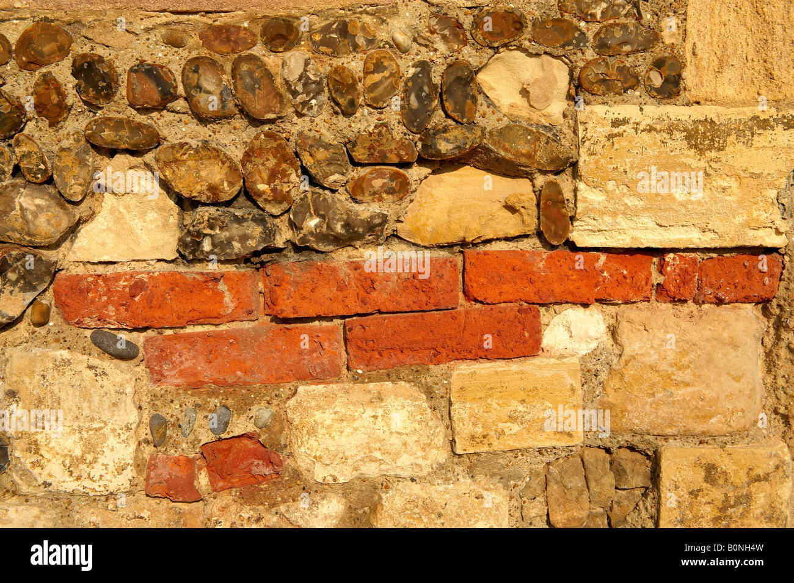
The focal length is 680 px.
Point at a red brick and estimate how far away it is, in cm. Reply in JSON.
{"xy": [156, 297], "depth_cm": 73.8}
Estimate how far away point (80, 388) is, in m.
0.743
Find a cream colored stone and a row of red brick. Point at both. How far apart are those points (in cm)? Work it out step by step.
Cream colored stone: at (687, 148), depth ~ 75.5 cm
Row of red brick: at (410, 289), depth ~ 76.1 cm
Gap in the image plane ~ 34.4 cm
Depth gap = 76.1 - 75.5 = 0.6 cm
Distance = sqrt(gap in the image plane**2 + depth gap**2) = sqrt(34.4**2 + 0.6**2) = 34.4 cm
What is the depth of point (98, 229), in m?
0.737
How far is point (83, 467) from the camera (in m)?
0.747
